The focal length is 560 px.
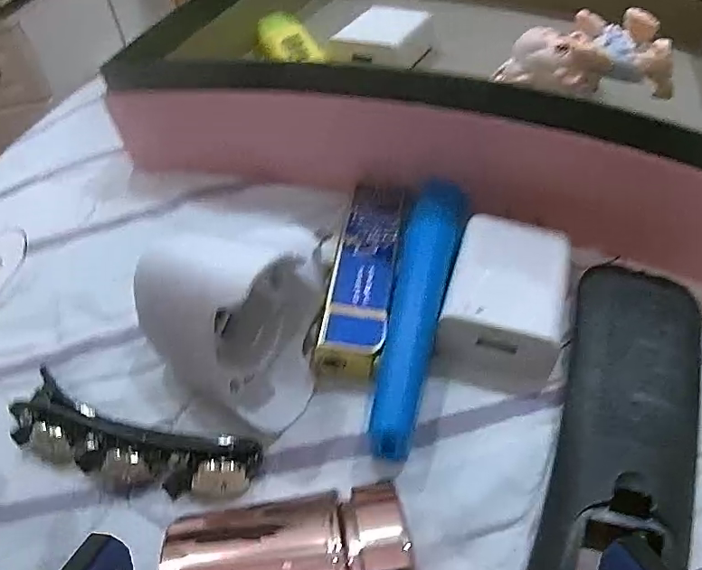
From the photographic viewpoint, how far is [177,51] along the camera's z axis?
27.0 cm

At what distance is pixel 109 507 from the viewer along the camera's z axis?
0.147 metres

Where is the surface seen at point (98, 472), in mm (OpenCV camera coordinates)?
(-80, 56, 155)

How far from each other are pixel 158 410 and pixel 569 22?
34.0cm

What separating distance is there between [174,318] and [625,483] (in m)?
0.129

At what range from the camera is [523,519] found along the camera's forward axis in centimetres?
13.4

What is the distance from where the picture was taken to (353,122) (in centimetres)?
20.1

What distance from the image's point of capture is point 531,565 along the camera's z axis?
119 millimetres

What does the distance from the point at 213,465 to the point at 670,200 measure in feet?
0.554

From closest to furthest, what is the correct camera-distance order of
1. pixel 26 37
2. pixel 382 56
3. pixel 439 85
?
pixel 439 85
pixel 382 56
pixel 26 37

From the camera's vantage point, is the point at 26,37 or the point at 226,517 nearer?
the point at 226,517

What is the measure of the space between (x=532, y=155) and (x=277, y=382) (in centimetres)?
11.3

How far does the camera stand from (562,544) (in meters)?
0.118

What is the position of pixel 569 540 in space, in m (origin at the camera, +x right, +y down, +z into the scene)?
(0.054, 0.061, 0.118)

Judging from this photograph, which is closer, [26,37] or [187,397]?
[187,397]

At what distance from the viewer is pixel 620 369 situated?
0.492 ft

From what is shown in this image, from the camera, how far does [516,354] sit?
160mm

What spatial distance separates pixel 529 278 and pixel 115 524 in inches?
5.77

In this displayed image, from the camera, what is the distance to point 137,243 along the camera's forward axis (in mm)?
223

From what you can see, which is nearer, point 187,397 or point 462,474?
point 462,474

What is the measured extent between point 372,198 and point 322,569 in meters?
0.142

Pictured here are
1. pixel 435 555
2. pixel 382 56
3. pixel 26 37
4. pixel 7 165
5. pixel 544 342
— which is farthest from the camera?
pixel 26 37

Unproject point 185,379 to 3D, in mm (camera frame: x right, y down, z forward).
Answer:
(-50, 27, 161)
